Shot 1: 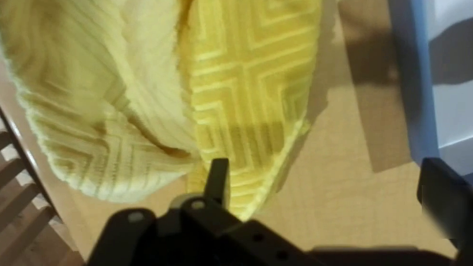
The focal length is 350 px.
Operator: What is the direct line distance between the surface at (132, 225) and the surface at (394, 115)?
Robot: 25.8 cm
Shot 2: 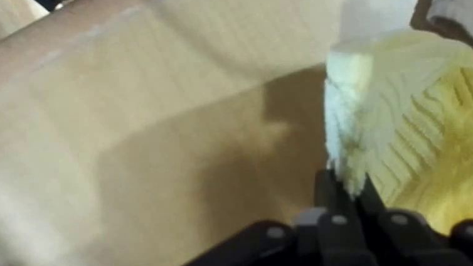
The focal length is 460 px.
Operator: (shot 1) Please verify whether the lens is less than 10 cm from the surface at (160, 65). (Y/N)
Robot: N
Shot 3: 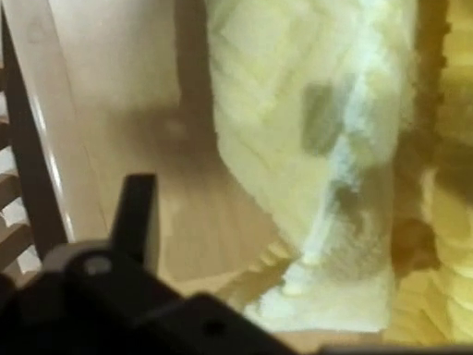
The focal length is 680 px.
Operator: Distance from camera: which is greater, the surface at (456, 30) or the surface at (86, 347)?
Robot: the surface at (456, 30)
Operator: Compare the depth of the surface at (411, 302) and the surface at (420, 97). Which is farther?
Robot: the surface at (411, 302)
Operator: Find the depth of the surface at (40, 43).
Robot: 25.8 cm
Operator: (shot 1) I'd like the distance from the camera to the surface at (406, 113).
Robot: 29.3 cm
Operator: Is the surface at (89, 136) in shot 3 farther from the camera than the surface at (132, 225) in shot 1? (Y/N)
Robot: Y
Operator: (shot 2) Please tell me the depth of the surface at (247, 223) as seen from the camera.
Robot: 27.6 cm
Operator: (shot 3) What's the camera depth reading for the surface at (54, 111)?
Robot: 26.8 cm
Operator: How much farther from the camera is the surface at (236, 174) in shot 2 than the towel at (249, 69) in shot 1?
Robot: 5.6 cm
